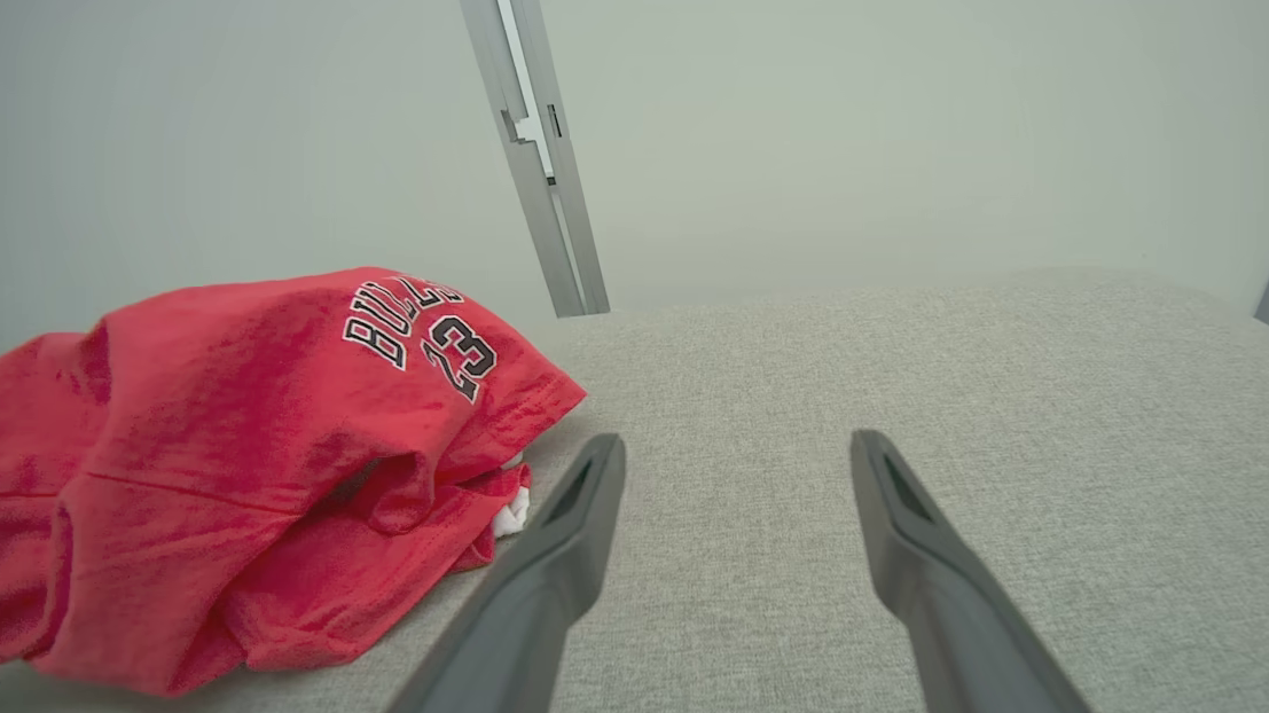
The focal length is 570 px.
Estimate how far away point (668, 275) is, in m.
0.757
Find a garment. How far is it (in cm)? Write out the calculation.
Location: (250, 444)
Edge pixels: (254, 283), (299, 668)
Apparent size = sqrt((299 - 254)^2 + (668 - 283)^2) = 388 px
Actual size: about 13.9 cm
Depth = focal length * actual size / apparent size = 570 * 13.9 / 388 = 20.4 cm
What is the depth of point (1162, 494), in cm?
23.2
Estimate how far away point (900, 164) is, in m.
0.680
